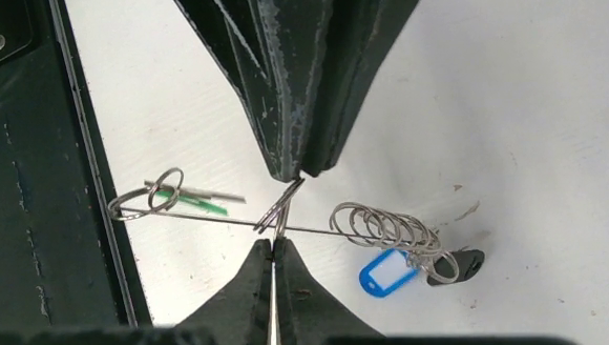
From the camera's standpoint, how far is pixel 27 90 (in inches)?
14.96

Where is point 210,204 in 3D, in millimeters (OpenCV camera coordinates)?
(-68, 23, 323)

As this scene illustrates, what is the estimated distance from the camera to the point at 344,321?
0.268ft

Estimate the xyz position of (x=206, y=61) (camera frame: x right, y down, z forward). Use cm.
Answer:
(-7.5, -8.3, 34.2)

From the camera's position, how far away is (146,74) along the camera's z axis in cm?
35.4

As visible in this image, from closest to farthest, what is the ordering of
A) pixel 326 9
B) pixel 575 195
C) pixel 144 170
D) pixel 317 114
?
pixel 326 9, pixel 317 114, pixel 575 195, pixel 144 170

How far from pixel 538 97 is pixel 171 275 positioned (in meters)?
0.270

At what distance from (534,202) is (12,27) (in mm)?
433

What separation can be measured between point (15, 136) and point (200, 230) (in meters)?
0.196

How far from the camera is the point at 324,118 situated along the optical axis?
12.0 cm

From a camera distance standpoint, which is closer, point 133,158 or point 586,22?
point 586,22

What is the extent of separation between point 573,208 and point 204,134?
244 mm

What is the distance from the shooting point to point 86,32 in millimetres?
374

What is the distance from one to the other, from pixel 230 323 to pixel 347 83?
0.203ft

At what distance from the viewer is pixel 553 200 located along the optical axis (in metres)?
0.272

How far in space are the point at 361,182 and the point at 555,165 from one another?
11.4 centimetres

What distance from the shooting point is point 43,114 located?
37.2cm

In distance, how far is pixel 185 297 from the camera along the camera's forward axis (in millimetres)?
319

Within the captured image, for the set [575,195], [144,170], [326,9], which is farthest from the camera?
[144,170]

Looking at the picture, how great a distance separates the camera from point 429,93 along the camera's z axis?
299 mm

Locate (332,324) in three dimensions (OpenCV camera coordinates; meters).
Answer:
(0.005, 0.027, 0.079)

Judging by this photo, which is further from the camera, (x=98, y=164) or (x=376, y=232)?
(x=98, y=164)

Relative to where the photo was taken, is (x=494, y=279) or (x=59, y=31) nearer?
(x=494, y=279)
